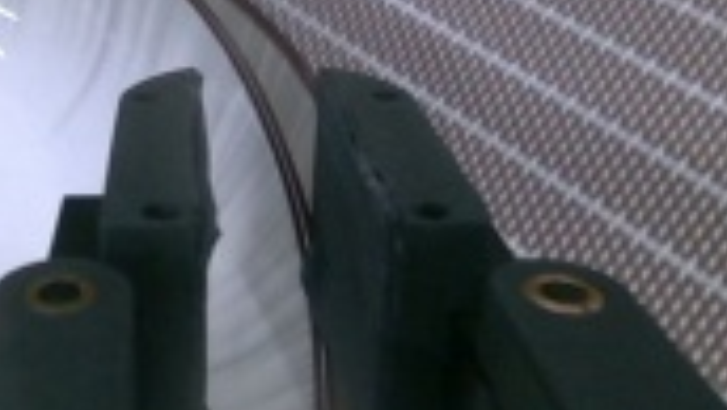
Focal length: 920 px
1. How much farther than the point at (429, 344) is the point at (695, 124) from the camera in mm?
75
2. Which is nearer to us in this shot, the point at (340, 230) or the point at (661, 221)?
point at (340, 230)
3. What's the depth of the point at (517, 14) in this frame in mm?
168
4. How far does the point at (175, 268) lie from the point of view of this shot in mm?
72
